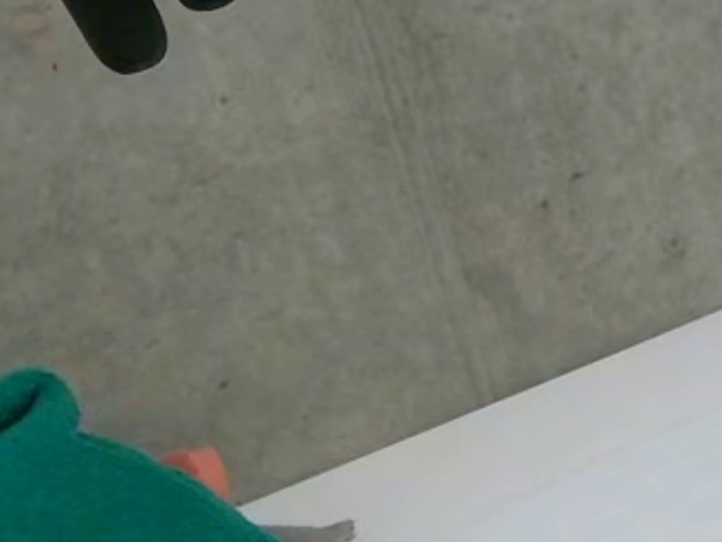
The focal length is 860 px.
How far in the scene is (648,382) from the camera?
691mm

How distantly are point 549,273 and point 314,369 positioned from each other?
0.733 ft

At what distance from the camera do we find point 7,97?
0.659 meters

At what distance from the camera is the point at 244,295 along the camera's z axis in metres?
0.713

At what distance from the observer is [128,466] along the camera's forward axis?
436mm

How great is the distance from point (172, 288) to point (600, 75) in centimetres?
40.9

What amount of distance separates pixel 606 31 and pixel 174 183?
1.293ft

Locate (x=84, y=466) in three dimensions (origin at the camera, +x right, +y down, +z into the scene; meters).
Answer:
(-0.131, 0.093, 0.431)

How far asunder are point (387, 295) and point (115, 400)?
0.231m

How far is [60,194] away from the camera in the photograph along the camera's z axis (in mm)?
676

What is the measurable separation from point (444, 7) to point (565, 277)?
0.260 meters

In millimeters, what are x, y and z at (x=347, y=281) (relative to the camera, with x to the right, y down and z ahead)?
(-10, 9, 728)

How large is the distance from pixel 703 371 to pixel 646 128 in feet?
0.756

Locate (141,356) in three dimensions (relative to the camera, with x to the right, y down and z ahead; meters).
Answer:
(-0.171, 0.067, 0.704)

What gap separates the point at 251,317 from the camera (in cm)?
71.6

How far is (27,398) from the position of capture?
47.1 centimetres

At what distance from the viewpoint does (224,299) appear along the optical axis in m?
0.710

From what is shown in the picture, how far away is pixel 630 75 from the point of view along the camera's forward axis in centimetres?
75.1
